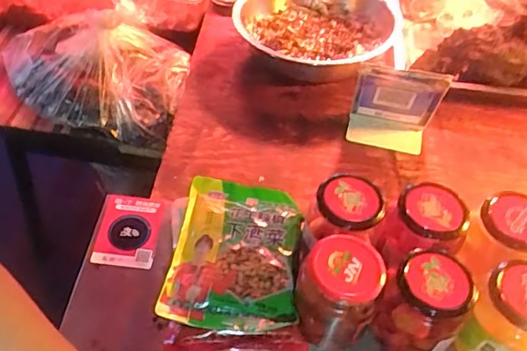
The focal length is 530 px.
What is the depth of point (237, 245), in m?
0.591
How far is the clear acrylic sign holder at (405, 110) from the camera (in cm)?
77.3
